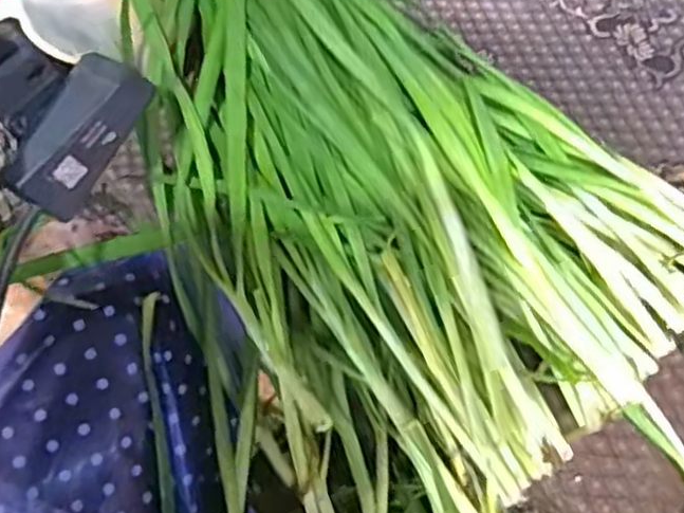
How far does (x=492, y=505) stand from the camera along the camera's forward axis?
1.108 feet

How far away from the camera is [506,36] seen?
0.488 meters

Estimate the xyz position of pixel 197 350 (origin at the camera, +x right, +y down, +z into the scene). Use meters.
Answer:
(-0.075, 0.048, 0.401)

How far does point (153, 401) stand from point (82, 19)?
7.24 inches

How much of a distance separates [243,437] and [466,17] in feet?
0.997

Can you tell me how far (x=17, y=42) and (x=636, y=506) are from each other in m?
0.343

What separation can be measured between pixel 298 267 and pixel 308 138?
6.1 centimetres

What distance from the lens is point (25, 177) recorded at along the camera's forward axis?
305 millimetres

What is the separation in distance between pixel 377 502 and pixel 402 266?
0.116 meters

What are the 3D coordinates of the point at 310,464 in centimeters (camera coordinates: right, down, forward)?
(-1.3, 9.0, 33.7)

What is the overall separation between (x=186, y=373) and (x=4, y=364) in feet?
0.283

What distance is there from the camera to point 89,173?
318 mm

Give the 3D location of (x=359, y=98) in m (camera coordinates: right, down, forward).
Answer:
(0.009, -0.074, 0.353)

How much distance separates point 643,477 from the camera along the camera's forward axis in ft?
1.157

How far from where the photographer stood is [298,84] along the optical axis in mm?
366

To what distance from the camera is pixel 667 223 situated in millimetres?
343

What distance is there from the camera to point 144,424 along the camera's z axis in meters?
0.383

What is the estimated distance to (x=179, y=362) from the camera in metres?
0.396
